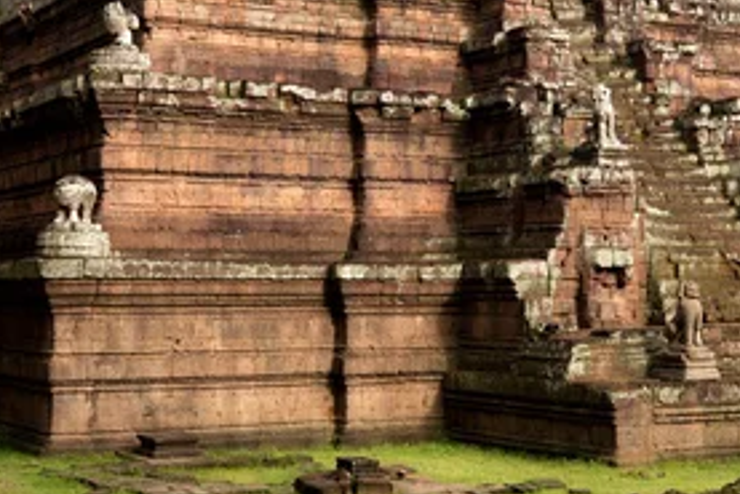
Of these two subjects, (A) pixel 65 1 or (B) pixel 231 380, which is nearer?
(B) pixel 231 380

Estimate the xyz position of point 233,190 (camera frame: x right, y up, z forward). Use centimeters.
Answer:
(-223, 93, 2411)

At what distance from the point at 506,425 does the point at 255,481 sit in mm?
4633

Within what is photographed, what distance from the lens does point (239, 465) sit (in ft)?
67.2

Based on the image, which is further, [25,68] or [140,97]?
[25,68]

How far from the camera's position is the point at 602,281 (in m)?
22.5

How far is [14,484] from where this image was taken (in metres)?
18.9

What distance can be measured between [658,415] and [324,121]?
8.12m

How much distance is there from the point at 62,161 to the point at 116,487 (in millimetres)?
8409

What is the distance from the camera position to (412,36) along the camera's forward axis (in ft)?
87.7

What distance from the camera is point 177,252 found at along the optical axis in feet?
77.5

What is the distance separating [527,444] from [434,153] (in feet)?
20.1

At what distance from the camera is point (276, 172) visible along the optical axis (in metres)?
24.5

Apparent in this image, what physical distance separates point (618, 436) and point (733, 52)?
48.6 ft

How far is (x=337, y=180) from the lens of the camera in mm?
24986

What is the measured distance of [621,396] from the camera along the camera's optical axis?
1961 cm

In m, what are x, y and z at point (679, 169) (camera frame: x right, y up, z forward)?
(5.63, 1.40, 26.12)

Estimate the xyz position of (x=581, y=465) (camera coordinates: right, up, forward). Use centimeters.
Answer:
(285, -295, 1966)

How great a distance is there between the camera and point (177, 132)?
23676mm

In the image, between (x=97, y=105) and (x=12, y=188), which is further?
(x=12, y=188)

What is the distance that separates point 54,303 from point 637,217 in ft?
30.4
